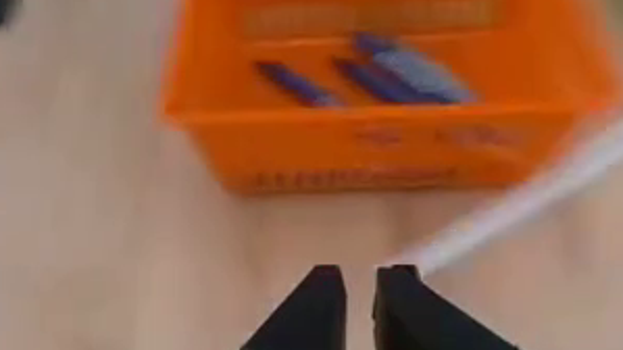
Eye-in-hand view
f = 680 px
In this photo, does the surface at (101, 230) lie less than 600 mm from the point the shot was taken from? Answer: Yes.
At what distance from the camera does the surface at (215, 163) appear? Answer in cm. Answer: 24.2 cm.
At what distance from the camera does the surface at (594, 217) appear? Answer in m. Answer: 0.254 m.
